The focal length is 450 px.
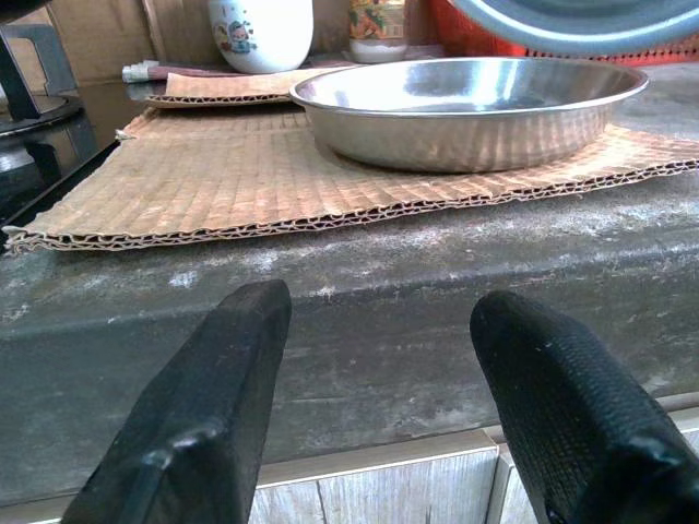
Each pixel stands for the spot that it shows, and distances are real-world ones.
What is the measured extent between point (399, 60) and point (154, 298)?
496 mm

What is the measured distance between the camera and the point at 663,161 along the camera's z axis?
165mm

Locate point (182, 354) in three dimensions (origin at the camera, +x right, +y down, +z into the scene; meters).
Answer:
(-0.026, 0.015, 0.069)

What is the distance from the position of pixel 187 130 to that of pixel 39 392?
7.50 inches

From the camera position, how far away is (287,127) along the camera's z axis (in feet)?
0.898

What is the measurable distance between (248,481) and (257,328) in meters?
0.024

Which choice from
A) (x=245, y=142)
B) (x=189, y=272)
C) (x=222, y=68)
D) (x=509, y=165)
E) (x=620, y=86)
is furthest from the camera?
(x=222, y=68)

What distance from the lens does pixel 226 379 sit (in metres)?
0.063

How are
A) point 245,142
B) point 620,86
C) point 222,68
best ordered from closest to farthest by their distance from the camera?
point 620,86, point 245,142, point 222,68

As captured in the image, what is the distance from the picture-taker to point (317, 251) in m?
0.144

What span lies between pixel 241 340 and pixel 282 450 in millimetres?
106

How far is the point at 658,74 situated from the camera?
0.406m

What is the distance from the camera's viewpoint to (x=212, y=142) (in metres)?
0.251

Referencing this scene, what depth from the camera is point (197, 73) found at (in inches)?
19.73

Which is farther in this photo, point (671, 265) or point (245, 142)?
point (245, 142)

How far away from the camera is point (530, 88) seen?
0.245 metres

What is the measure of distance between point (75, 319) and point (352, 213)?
8.8 cm

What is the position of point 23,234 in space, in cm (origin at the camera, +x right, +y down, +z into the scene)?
(-10.2, -0.8, 13.7)

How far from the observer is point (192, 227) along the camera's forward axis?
145 millimetres

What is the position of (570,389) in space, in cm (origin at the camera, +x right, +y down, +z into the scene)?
(3.2, 1.9, 6.3)

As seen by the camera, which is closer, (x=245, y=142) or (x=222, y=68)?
(x=245, y=142)

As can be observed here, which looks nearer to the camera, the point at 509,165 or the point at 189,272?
the point at 189,272

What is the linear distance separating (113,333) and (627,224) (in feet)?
0.550
